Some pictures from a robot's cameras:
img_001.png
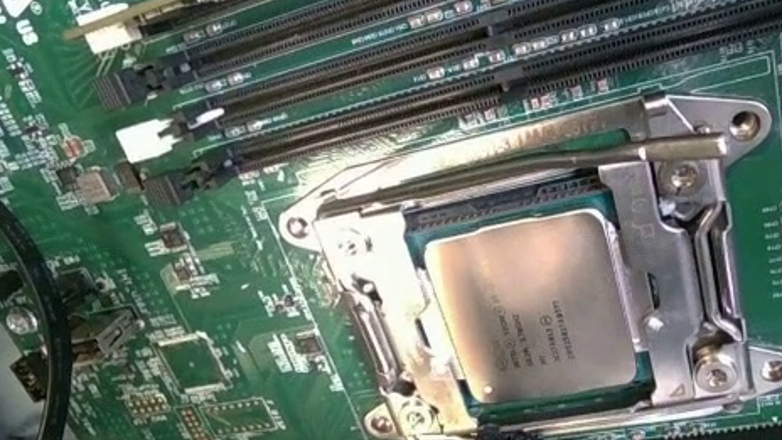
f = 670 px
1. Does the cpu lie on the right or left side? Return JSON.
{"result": "right"}
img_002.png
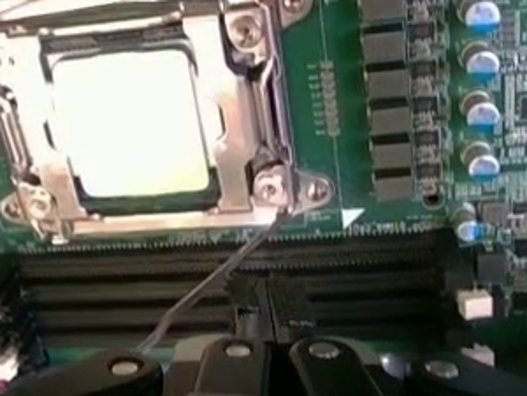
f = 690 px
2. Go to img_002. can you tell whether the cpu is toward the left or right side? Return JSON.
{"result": "left"}
